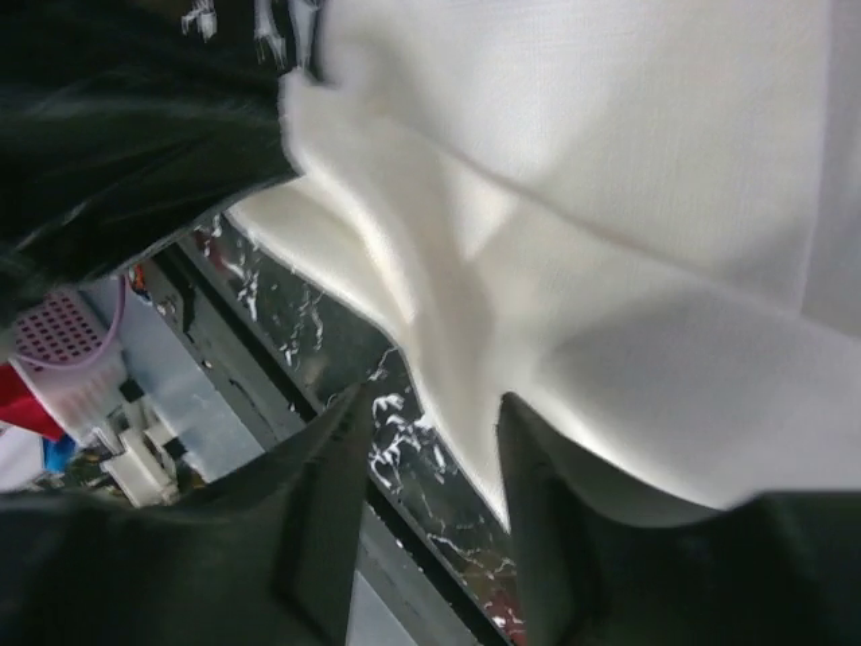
Is the cloth near 589,202 positioned less than 0.03m from the arm's fingertips? (Y/N)

N

